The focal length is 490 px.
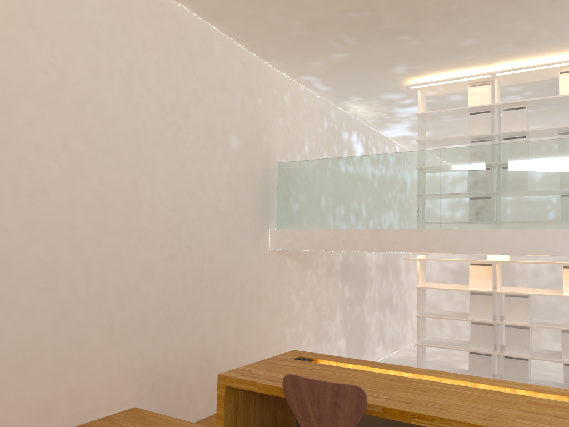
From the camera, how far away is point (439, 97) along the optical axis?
6.55 m

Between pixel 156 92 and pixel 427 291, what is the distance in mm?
7400

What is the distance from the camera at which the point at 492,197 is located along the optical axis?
174 inches

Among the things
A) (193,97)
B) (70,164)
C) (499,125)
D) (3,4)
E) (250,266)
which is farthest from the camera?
(499,125)

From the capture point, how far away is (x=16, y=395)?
3.02 m

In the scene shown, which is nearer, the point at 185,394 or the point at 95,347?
the point at 95,347

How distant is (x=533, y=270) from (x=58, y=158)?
8.30 m

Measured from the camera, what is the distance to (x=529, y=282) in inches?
350

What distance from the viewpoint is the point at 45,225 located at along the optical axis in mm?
3197

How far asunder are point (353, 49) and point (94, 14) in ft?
8.47

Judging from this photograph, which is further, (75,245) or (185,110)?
(185,110)

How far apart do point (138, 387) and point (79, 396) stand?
528 mm

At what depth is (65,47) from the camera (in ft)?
11.0

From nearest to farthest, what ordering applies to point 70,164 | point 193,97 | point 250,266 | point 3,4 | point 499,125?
1. point 3,4
2. point 70,164
3. point 193,97
4. point 250,266
5. point 499,125

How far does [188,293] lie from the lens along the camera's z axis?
4342mm

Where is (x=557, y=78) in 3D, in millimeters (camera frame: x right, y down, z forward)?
(3044, -1511, 5504)

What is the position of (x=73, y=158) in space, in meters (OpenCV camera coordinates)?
(-1.45, -0.38, 3.38)

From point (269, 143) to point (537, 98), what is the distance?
289 centimetres

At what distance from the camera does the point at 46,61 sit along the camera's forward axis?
3230 mm

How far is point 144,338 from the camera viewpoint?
3899mm

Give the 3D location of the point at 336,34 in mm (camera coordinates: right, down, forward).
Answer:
(506, -1738, 4795)

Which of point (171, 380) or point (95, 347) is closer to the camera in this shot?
point (95, 347)

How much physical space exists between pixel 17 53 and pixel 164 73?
127cm
